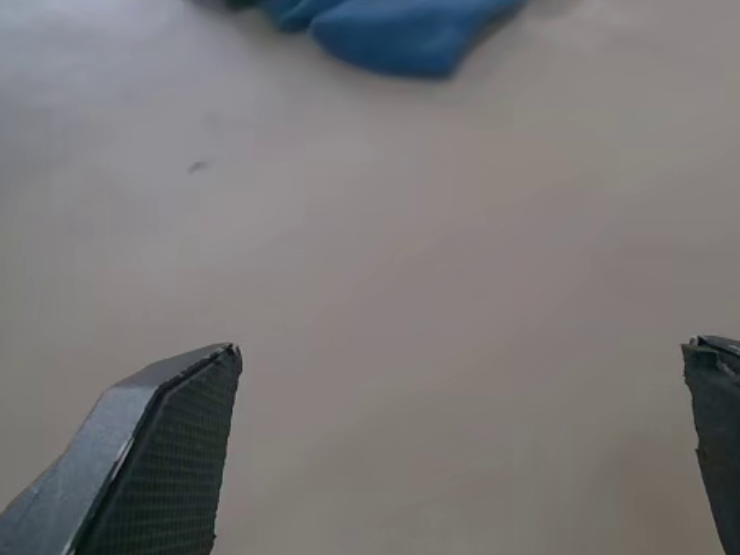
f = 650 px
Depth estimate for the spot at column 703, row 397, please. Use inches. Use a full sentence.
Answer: Along the camera's viewing axis, the spot at column 703, row 397 is 3.6 inches out.
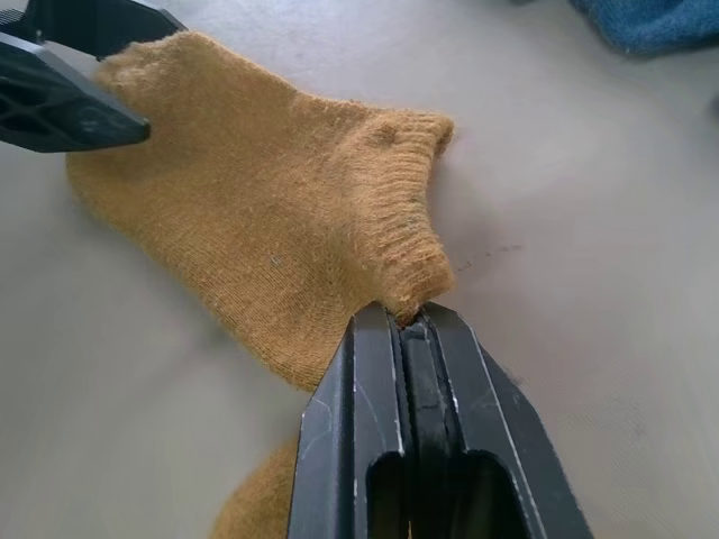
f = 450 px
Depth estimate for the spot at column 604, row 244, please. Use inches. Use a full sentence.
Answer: Along the camera's viewing axis, the spot at column 604, row 244 is 4.7 inches out.
